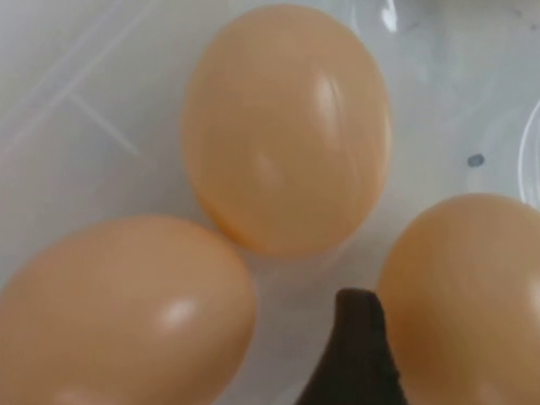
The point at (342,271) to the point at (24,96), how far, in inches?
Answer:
3.9 inches
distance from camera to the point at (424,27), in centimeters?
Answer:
17.9 centimeters
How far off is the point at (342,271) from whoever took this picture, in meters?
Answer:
0.171 meters
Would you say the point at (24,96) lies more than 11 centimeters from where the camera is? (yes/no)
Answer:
yes
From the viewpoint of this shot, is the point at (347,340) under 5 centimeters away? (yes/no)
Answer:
no
